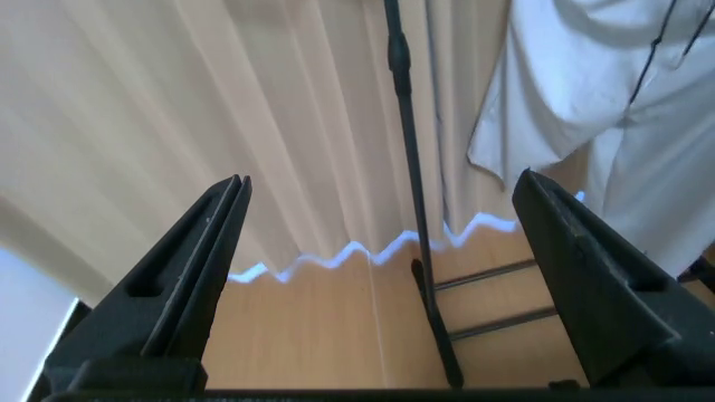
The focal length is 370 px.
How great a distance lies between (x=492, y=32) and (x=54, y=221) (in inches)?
50.81

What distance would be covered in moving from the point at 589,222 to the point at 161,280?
150 mm

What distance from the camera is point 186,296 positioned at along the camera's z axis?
0.361 feet

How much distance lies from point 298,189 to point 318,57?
36.9 centimetres

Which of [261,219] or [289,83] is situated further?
[261,219]

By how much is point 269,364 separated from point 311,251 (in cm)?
37.6

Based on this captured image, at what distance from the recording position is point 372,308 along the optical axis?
3.779ft

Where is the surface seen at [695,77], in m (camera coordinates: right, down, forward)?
(0.461, -0.165, 0.496)

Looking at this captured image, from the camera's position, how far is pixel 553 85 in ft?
2.22

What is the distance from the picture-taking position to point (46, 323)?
124.5cm

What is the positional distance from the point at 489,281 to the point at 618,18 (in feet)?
2.51

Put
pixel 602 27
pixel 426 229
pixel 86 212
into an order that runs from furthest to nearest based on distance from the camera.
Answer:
pixel 86 212, pixel 426 229, pixel 602 27

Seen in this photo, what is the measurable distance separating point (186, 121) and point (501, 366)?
99.8 centimetres

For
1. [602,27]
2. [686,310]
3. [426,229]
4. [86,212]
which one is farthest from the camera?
[86,212]

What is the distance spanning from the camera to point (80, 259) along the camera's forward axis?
4.029 feet

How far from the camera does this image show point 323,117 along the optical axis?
91.1 centimetres

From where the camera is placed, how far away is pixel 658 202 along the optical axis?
667 mm

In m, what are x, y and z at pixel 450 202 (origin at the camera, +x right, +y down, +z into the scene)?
(0.292, 0.009, 1.119)

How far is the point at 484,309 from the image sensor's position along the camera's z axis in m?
1.06

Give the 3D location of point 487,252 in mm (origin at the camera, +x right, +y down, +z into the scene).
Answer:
(429, 172, 1187)

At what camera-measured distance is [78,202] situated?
1.02 meters

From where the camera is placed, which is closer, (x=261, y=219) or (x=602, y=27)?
(x=602, y=27)

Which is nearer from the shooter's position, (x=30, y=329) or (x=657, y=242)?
(x=657, y=242)
